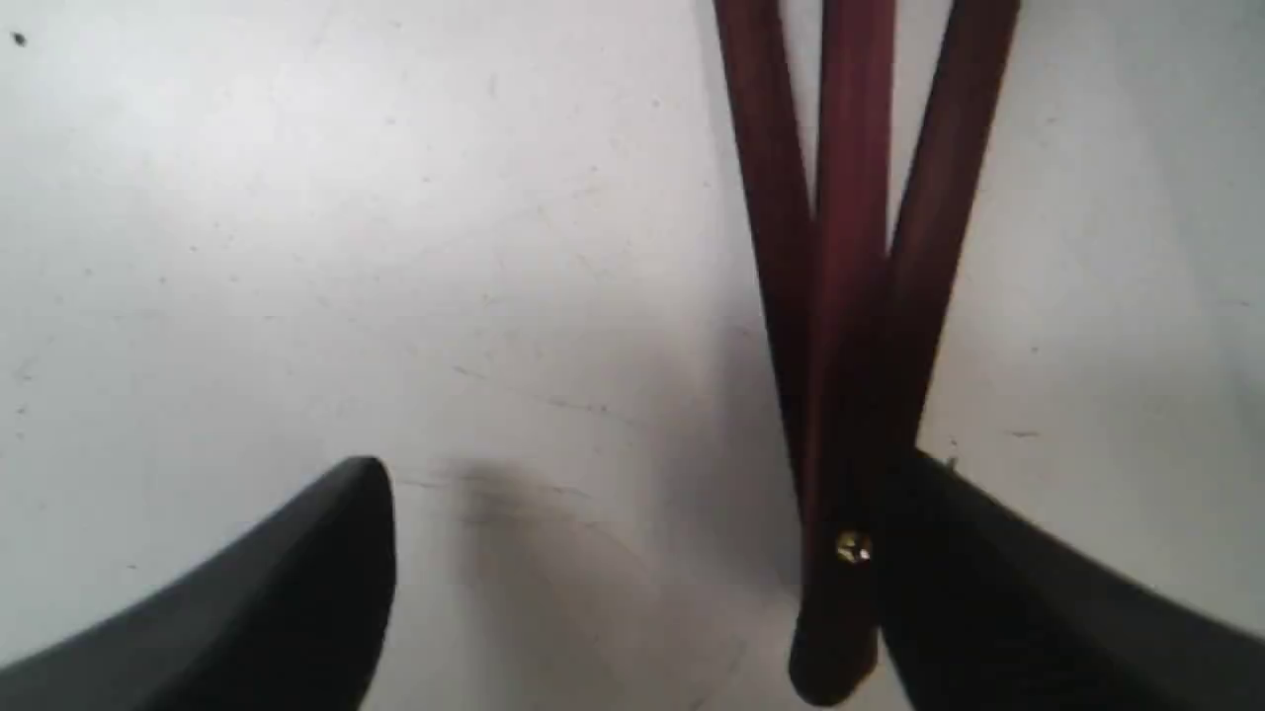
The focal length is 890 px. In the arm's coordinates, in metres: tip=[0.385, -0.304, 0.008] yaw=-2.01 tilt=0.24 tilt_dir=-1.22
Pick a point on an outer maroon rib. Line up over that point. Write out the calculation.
Outer maroon rib: pixel (757, 77)
Where the gripper would land: (598, 439)
Gap right in the picture ~ 0.028 m
Gap up in the picture ~ 0.061 m
Picture right, in the arm's axes = (cos(yaw), sin(yaw)) = (cos(-2.01), sin(-2.01)) = (-0.425, -0.905)
Picture up, in the arm's axes = (-sin(yaw), cos(yaw)) = (0.905, -0.425)
Move = gap right * picture right + gap up * picture up = 0.028 * (-0.425, -0.905) + 0.061 * (0.905, -0.425) = (0.043, -0.051) m
New position = tip + move = (0.385, -0.304) + (0.043, -0.051) = (0.428, -0.355) m
Distance to move = sqrt(0.043**2 + (-0.051)**2) = 0.067 m
Lined up before the move (within 0.02 m)? 0.067 >= 0.02, so no
